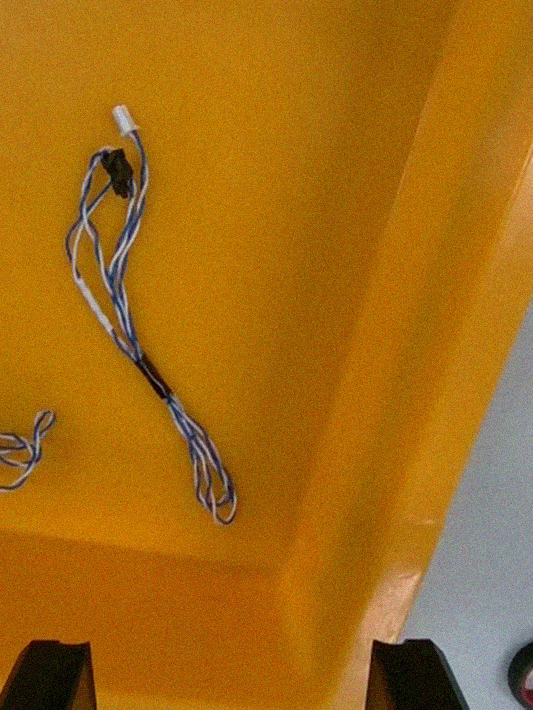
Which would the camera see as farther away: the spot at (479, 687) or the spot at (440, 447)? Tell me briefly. It would be the spot at (479, 687).
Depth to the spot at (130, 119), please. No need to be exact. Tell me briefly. Maybe 7 inches.
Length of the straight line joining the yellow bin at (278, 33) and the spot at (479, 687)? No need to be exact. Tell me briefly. My estimate is 12 inches.
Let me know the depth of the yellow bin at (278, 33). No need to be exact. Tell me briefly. That's 7 inches.
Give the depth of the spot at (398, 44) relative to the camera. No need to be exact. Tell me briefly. I'd say 8 inches.
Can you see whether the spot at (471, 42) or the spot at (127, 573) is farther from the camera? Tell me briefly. the spot at (127, 573)
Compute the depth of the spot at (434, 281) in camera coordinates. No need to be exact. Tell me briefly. Somewhere near 7 inches.
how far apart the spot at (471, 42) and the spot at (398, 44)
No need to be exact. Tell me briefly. Approximately 1 inch.
